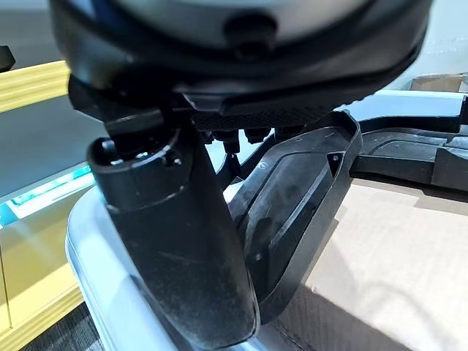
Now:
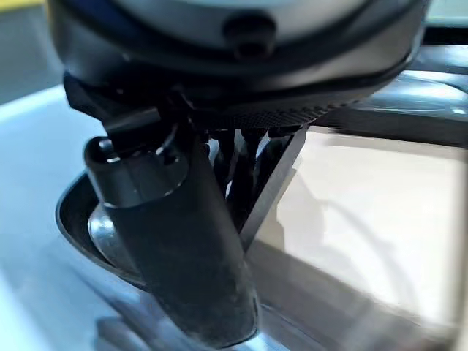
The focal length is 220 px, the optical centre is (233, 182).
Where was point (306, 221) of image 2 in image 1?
[395, 293]
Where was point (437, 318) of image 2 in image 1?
out of view
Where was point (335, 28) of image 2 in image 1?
on the gripper
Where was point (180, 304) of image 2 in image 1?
on the gripper
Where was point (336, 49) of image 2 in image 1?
on the gripper
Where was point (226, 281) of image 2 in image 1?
on the gripper
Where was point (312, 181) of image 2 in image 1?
[397, 247]
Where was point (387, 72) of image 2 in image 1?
on the gripper
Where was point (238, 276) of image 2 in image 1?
on the gripper
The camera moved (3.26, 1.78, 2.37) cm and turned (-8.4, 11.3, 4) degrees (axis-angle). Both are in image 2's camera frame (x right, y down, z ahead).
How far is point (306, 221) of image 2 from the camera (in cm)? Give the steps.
Same point in image 1: (395, 293)
Lens distortion: small
Corrected for the turn = (395, 293) rotated by (8.4, -11.3, -4) degrees = (335, 237)
Disparity in x = 335 − 306 = 29 px
Pixels from centre = 335 − 233 = 102 px
Depth = (focal length × move right − pixels from centre × move ahead) / disparity = (220 × 3.26 − 102 × 2.37) / 29 = (717.2 − 241.74) / 29 = 475.46 / 29 = 16.4 cm
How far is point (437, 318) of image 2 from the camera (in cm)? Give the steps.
Same point in image 1: out of view, so can't triangulate
Depth by eye ≈ 11.3 cm
